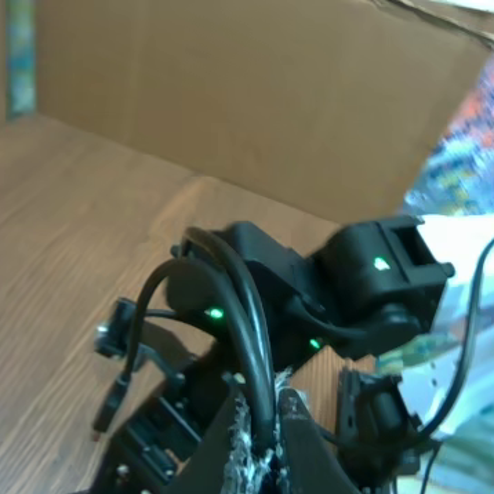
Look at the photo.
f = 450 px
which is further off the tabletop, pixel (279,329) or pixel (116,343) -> pixel (279,329)
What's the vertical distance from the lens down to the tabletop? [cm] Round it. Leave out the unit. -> 52
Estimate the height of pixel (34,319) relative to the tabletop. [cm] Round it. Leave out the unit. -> 0
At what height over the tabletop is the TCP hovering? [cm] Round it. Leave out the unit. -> 44
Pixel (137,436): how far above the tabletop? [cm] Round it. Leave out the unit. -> 24
